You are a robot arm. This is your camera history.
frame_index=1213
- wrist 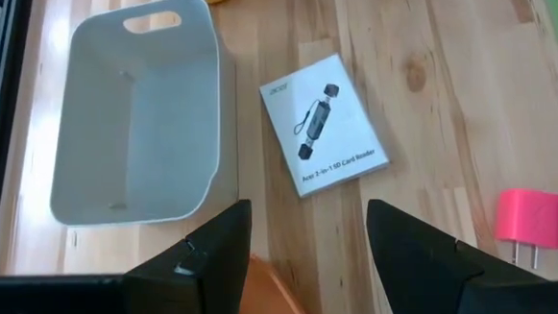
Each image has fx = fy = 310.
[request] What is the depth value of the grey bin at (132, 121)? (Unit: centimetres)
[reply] It's 35.7 cm away.
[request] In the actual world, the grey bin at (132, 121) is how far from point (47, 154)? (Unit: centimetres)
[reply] Around 11.7 cm.
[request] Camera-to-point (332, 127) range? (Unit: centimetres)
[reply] Point (332, 127) sits about 28.5 cm away.
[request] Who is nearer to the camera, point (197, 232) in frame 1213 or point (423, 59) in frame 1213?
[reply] That's point (197, 232) in frame 1213.
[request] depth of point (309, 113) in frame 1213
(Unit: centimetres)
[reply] Estimated at 29.3 cm.
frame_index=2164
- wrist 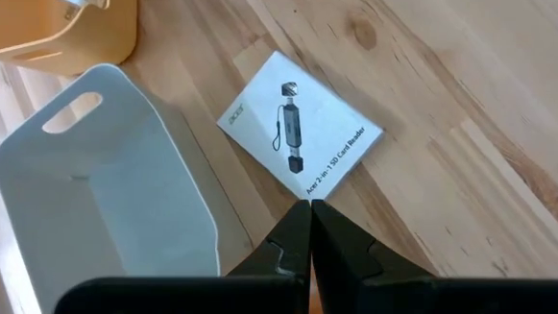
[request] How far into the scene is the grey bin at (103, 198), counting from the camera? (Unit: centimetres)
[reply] That's 32.2 cm.
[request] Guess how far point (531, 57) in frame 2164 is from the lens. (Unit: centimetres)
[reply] Roughly 23.4 cm.
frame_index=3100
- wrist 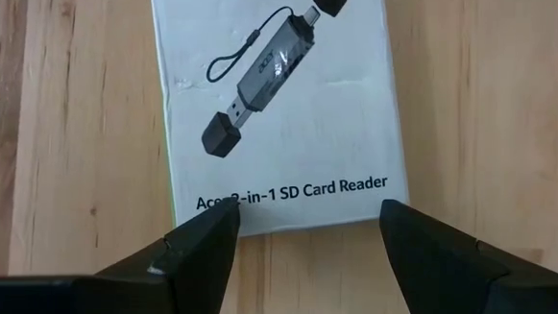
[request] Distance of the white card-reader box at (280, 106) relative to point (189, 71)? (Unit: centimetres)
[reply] Just about 3.5 cm.
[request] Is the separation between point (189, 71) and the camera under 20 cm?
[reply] Yes.
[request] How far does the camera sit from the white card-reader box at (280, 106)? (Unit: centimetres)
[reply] Depth: 11.2 cm.
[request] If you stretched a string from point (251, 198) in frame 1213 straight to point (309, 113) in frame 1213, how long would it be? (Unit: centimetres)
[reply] Looks like 9.9 cm.
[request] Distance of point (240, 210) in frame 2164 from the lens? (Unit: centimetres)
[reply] Looks like 28.1 cm.
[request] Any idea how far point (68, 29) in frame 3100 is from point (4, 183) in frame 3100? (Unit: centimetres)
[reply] About 5.8 cm.
